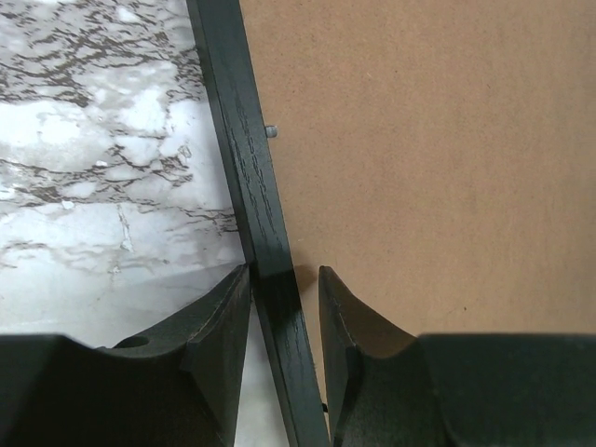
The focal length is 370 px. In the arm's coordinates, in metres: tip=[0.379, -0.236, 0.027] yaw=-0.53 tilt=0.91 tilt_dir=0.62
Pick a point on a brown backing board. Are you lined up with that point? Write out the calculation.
Brown backing board: pixel (433, 153)
Going straight down, the gripper lands at: (284, 274)
Gap right in the picture ≈ 0.082 m
Gap up in the picture ≈ 0.054 m
Picture right, in the arm's axes = (cos(yaw), sin(yaw)) = (cos(-0.53), sin(-0.53)) = (0.863, -0.506)
Picture up, in the arm's axes = (-sin(yaw), cos(yaw)) = (0.506, 0.863)
Move = gap right · picture right + gap up · picture up = 0.082 · (0.863, -0.506) + 0.054 · (0.506, 0.863) = (0.098, 0.005) m
Target = tip + move = (0.379, -0.236) + (0.098, 0.005) = (0.477, -0.231) m
Distance to move = √(0.098² + 0.005²) = 0.098 m
Lined up (within 0.02 m)? 0.098 ≥ 0.02, so no
